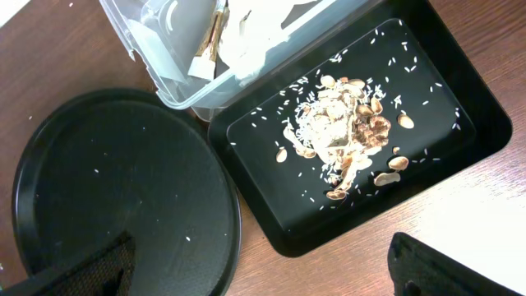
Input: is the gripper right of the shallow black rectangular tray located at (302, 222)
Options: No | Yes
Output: No
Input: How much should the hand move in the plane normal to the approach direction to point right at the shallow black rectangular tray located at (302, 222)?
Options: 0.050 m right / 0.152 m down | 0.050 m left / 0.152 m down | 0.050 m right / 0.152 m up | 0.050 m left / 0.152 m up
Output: 0.050 m right / 0.152 m down
